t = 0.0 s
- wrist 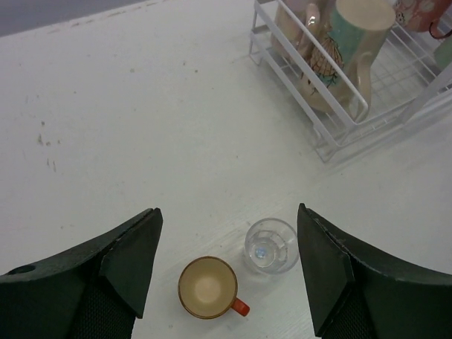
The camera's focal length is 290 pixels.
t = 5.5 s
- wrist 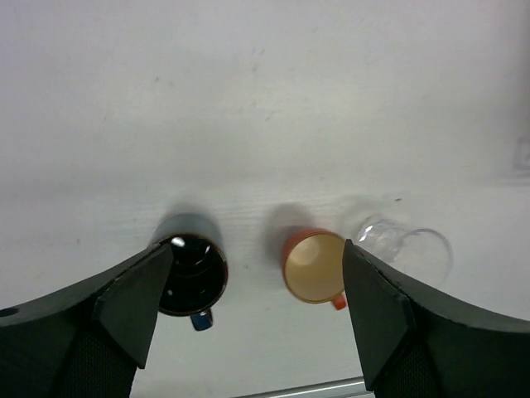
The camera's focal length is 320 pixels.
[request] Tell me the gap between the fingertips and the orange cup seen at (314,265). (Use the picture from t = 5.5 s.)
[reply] Around 144 millimetres
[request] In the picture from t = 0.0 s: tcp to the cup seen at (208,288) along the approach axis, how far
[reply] Around 43 millimetres
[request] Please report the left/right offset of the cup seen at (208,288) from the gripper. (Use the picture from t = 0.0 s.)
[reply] Left 29 millimetres
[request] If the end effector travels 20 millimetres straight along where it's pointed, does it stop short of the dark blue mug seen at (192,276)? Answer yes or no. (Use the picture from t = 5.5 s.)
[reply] Yes
